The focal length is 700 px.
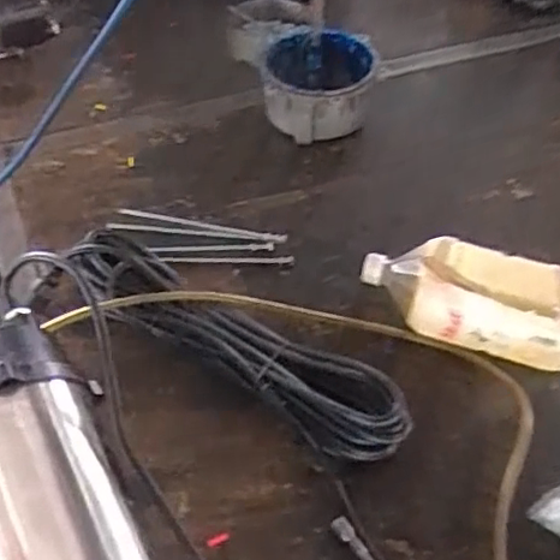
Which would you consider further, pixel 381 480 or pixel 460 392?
pixel 460 392

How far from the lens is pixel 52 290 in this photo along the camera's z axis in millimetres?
698

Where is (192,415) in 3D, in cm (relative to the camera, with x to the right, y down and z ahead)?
(-8.1, 12.6, 65.7)

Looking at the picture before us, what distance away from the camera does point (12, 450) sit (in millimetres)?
492

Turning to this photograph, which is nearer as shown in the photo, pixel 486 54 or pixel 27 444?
pixel 27 444

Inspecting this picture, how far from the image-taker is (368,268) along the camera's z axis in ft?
2.355

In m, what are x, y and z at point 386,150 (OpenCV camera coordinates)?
(0.135, -0.165, 0.897)

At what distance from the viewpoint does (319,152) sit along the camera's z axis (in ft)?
2.967

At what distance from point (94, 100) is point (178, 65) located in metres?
0.165

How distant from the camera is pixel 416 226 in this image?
2.687 feet

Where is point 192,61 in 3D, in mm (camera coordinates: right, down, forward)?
(-133, -335, 1062)

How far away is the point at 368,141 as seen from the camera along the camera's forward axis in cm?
90.9

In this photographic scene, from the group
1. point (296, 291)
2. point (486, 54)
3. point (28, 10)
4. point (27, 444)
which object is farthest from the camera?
point (486, 54)

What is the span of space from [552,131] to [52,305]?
2.267ft

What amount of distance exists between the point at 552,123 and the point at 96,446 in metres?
0.765

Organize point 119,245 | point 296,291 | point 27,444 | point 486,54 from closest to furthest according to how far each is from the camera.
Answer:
point 27,444 < point 119,245 < point 296,291 < point 486,54

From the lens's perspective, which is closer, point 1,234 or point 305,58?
point 1,234

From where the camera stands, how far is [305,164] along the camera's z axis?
0.894 metres

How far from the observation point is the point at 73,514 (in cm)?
46.8

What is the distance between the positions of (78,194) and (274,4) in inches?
18.98

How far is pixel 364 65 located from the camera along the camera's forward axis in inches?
36.33

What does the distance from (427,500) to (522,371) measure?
16.7cm

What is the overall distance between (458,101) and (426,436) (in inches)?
20.45
